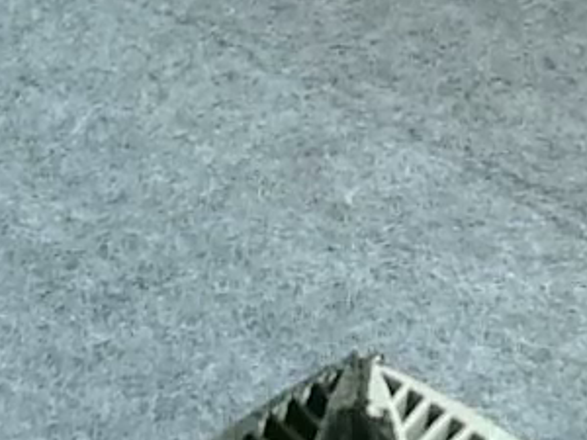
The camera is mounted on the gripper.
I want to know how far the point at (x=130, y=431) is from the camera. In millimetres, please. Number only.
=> 226
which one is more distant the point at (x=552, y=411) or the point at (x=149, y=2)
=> point at (x=149, y=2)
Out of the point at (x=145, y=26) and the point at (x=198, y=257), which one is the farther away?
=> point at (x=145, y=26)
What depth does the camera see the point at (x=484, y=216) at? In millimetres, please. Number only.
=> 248
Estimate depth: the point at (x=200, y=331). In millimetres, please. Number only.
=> 240
